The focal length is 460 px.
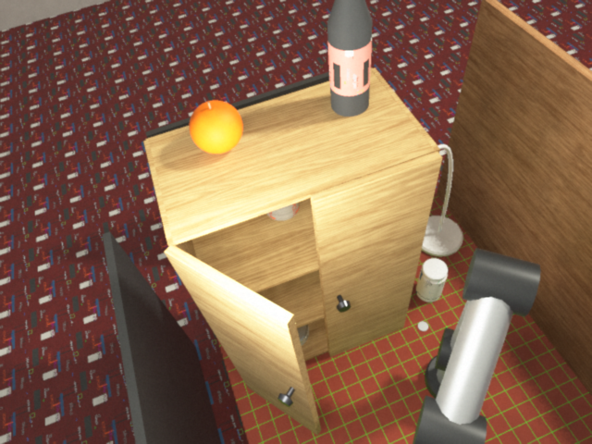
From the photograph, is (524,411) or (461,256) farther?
(461,256)

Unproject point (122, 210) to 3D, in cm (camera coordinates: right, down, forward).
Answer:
(-87.0, -5.8, 230.9)

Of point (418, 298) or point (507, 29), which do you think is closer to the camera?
point (507, 29)

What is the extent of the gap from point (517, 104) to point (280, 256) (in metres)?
0.70

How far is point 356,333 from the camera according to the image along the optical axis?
3.426 feet

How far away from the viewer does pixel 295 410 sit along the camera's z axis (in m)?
0.93

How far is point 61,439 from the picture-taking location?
168.6cm

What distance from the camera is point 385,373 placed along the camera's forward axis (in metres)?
1.07

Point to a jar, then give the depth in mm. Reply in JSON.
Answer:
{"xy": [431, 279], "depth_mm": 1074}

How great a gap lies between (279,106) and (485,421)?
57.3 centimetres

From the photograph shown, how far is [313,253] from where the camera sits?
2.641 feet

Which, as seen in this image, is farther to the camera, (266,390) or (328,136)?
(266,390)

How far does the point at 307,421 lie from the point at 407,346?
12.27 inches

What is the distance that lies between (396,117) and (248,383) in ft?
2.18

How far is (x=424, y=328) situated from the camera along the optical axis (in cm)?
112.2

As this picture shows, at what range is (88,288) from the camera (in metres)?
2.06

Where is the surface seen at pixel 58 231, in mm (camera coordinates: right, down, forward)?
(-1170, 48, 2268)

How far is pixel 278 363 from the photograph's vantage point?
0.70m
